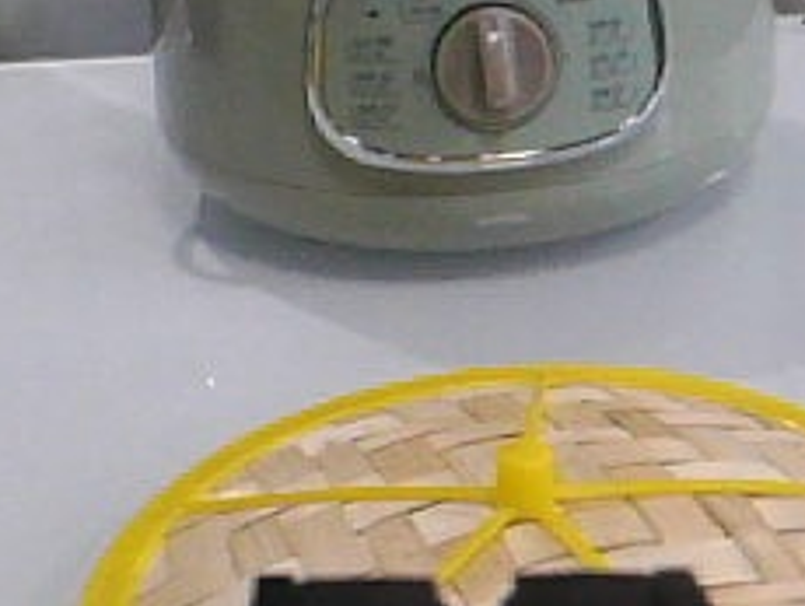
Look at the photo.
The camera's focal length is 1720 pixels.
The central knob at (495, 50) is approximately 39 millimeters in width.
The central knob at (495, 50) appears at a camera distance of 563 millimeters.
